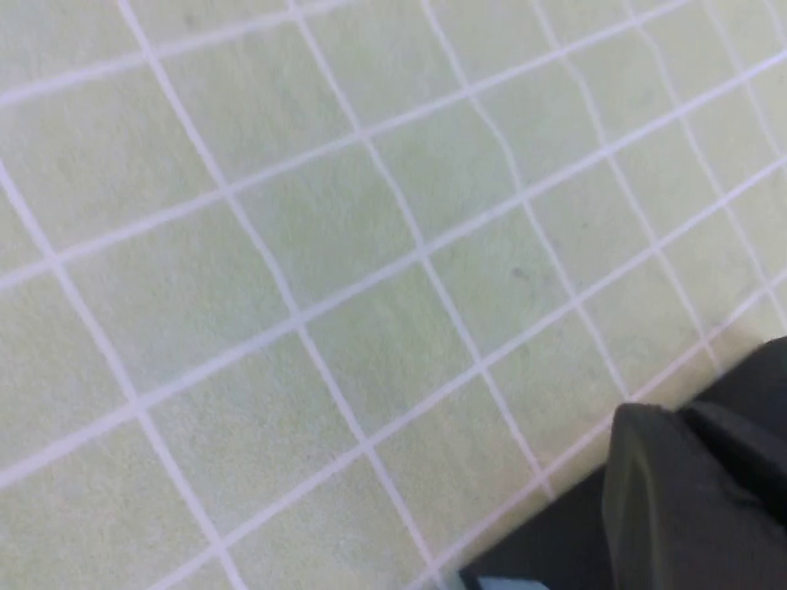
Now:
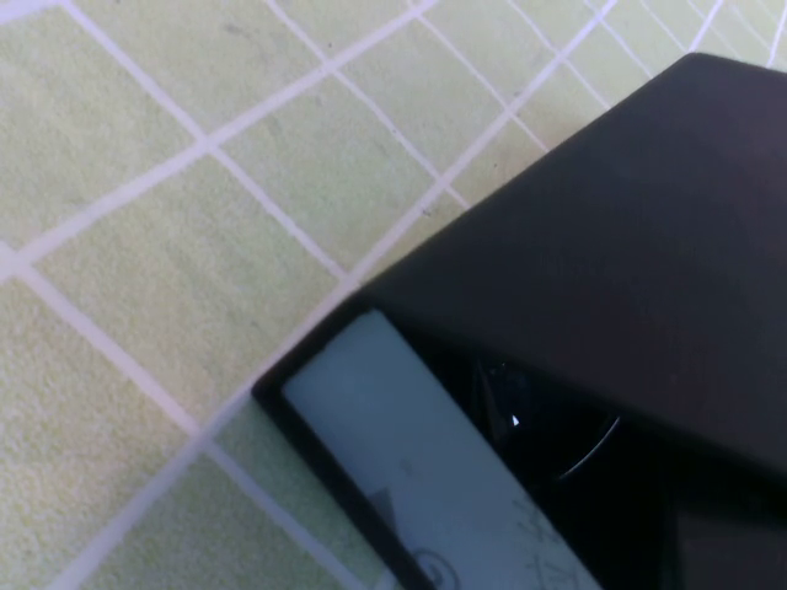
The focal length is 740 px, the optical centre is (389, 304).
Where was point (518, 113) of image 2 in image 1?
[711, 341]
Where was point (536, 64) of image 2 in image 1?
[742, 295]
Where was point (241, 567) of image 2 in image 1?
out of view
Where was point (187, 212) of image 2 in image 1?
[460, 414]
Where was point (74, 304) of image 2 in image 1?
[390, 472]
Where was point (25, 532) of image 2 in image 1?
out of view
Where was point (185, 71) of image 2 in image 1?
[481, 309]
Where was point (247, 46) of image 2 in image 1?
[524, 286]
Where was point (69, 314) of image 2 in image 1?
[387, 478]
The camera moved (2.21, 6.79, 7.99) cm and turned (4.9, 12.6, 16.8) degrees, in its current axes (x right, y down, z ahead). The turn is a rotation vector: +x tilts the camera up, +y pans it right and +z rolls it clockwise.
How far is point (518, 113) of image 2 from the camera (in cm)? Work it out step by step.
In image 1: (711, 341)
Lens distortion: small
Corrected for the turn = (711, 341) rotated by (-4.9, -12.6, -16.8) degrees = (540, 333)
Parallax in y = 333 − 113 = 220 px
Pixels from centre = 333 − 304 = 29 px
Depth = (focal length × move down − pixels from centre × move ahead) / parallax = (740 × 6.79 − 29 × 7.99) / 220 = (5024.6 − 231.71) / 220 = 4792.89 / 220 = 21.8 cm
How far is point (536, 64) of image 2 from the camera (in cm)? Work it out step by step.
In image 1: (742, 295)
Lens distortion: small
Corrected for the turn = (742, 295) rotated by (-4.9, -12.6, -16.8) degrees = (553, 285)
Parallax in y = 285 − 64 = 221 px
Pixels from centre = 285 − 304 = -19 px
Depth = (focal length × move down − pixels from centre × move ahead) / parallax = (740 × 6.79 − (-19) × 7.99) / 221 = (5024.6 − (-151.81)) / 221 = 5176.41 / 221 = 23.4 cm
